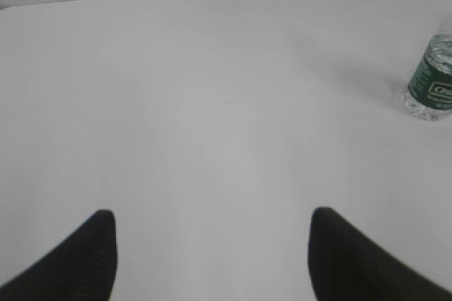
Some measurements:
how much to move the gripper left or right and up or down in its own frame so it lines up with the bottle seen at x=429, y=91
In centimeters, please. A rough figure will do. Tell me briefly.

You'd move 25 centimetres right and 5 centimetres down.

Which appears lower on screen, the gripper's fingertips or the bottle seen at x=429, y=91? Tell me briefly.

The gripper's fingertips are lower in the picture.

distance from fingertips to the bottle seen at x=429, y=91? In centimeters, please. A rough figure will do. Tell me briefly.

Around 42 centimetres, I'd say.

